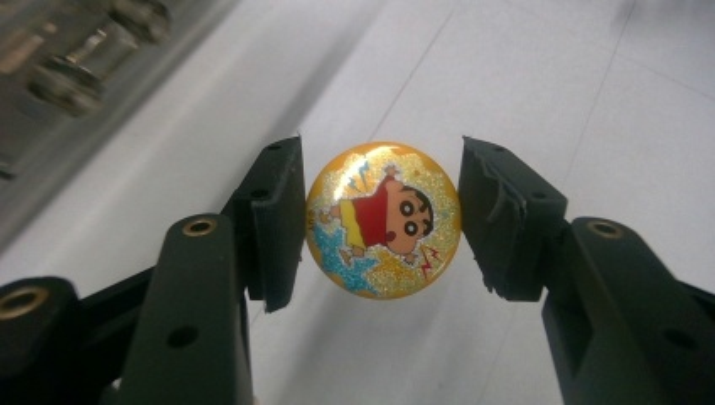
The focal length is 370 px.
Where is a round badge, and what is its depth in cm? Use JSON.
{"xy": [383, 216], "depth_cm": 9.0}
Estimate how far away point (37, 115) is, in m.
0.086
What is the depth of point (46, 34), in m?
0.078
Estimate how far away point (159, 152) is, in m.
0.169
